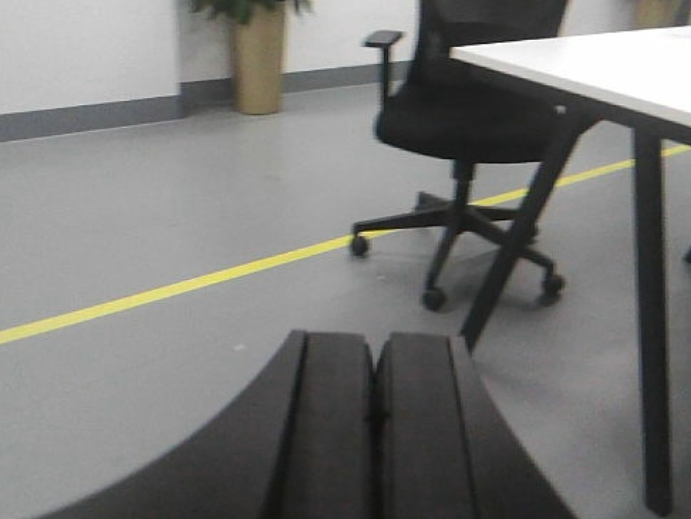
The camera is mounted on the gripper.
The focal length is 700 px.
[request] From where the camera is, is the spot at (596, 100) the more distant one compared to the spot at (31, 67)?
[reply] No
[request] So how far away from us is the spot at (613, 327) in this picture? Answer in a sentence.
[reply] In this image, the depth of the spot at (613, 327) is roughly 6.0 feet.
[request] Is the spot at (191, 506) at less than 0.4 feet from the camera?
[reply] Yes
[request] Which is the more faraway one, the spot at (26, 322) or the spot at (569, 292)? Answer in a sentence.
[reply] Checking the spot at (26, 322) against the spot at (569, 292), the farther from the camera turns out to be the spot at (569, 292).
[request] Give me the range from the camera to the spot at (387, 485). Answer in a sentence.
[reply] The camera's distance to the spot at (387, 485) comes out to 0.3 feet.
